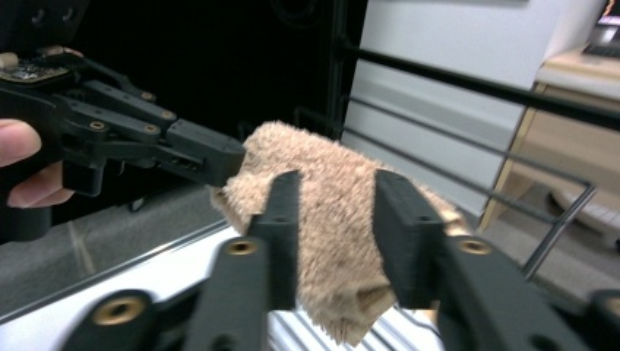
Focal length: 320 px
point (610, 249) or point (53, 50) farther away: point (610, 249)
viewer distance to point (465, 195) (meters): 1.4
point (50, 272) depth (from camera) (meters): 1.2
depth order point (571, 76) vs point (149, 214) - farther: point (149, 214)
